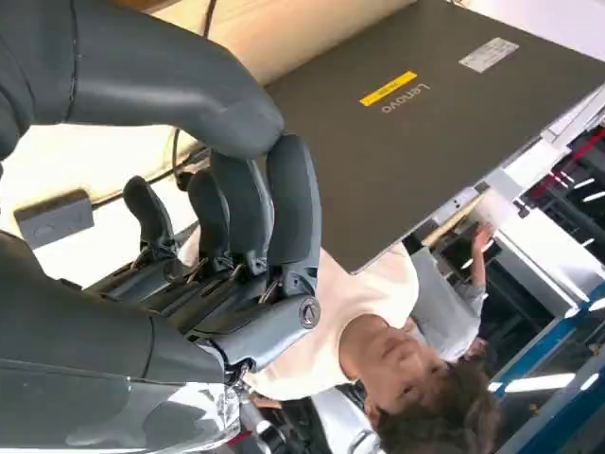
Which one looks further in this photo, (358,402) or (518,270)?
(518,270)

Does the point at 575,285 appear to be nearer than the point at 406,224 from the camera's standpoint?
No

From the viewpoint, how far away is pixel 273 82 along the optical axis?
0.481 m

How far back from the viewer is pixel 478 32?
19.20 inches

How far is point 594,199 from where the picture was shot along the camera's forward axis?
16.868ft

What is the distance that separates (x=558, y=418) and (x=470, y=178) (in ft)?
12.455

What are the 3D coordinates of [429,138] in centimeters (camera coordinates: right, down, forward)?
(12.0, -8.4, 39.5)

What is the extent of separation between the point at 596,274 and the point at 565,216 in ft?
2.539

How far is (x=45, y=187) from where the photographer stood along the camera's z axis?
38.9cm

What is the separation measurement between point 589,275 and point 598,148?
1.535 meters

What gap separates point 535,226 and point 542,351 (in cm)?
150.8

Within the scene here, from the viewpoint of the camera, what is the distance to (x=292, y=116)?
439 mm

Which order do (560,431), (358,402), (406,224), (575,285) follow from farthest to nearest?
(575,285) → (560,431) → (358,402) → (406,224)

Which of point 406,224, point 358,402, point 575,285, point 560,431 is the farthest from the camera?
point 575,285

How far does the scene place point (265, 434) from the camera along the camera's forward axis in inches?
71.11

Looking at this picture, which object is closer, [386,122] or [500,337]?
[386,122]

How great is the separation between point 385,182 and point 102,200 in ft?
1.013

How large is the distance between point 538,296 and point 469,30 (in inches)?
220.78

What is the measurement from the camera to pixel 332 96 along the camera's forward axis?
1.482 ft

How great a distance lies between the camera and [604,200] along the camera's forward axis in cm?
510.9

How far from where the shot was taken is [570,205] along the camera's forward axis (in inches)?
205.24

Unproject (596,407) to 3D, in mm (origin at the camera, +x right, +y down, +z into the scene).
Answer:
(2362, 1456, 3380)

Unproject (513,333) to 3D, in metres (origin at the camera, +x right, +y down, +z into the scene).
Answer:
(2.682, 1.359, 5.310)
